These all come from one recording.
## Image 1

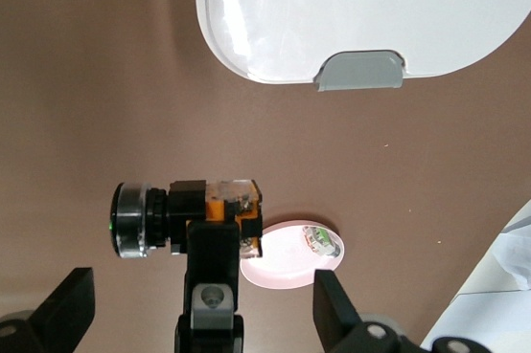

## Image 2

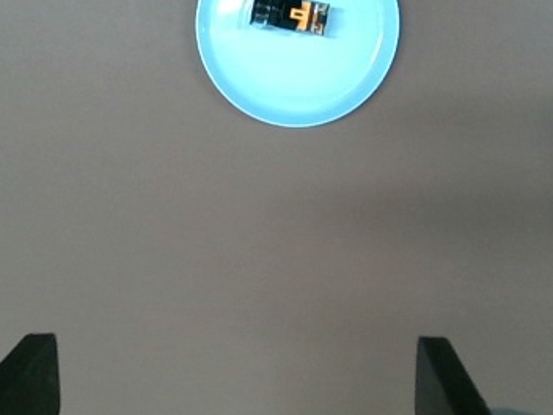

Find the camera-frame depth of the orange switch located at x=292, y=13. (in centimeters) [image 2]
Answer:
53.4
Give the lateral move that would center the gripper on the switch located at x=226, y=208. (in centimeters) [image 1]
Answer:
right by 1.0
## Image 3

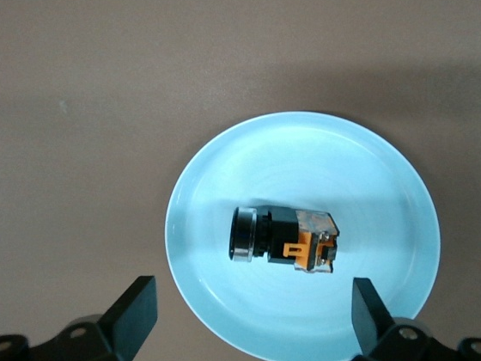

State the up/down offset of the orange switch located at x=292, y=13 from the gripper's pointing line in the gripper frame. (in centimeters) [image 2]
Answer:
up by 14.0
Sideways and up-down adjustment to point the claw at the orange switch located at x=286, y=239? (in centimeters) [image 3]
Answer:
right by 1.7, up by 1.6
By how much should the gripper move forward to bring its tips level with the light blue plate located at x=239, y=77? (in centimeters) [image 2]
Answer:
42.3
